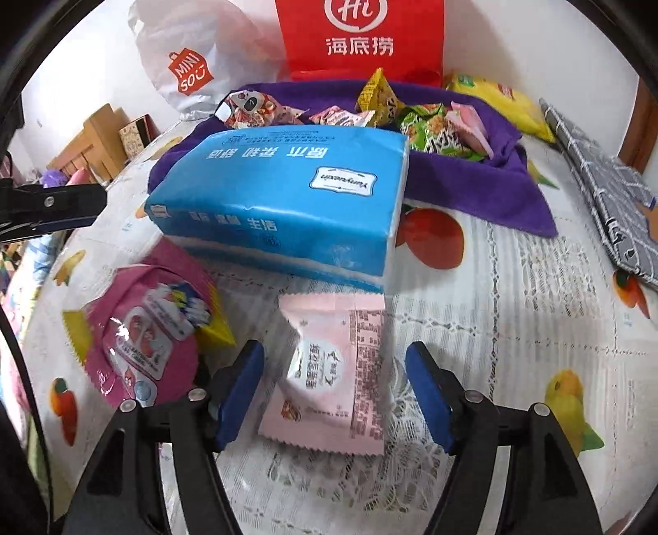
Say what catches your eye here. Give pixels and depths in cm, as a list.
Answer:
- blue tissue pack [284, 197]: 10.3 cm
- pink packet [329, 371]: 11.4 cm

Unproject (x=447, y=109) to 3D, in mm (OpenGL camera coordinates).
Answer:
(96, 145, -163)

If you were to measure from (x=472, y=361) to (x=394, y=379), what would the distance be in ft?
0.141

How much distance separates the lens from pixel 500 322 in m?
0.121

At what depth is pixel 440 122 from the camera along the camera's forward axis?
0.539 ft

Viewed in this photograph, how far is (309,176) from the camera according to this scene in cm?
10.6

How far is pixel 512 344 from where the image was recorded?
4.45 inches

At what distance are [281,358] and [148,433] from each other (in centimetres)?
7.8

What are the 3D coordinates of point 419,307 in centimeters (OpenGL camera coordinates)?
(4.6, -1.5, -13.2)

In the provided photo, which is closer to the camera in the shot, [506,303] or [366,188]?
[366,188]

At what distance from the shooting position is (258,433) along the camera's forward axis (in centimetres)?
10.2

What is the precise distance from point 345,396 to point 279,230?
0.080m

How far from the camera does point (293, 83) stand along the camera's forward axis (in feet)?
0.927

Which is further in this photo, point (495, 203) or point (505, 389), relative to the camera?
point (495, 203)

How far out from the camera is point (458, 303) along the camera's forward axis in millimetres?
130

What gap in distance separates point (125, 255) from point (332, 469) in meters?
0.245

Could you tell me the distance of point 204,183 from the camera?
0.383 ft

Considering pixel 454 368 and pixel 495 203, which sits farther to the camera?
pixel 495 203
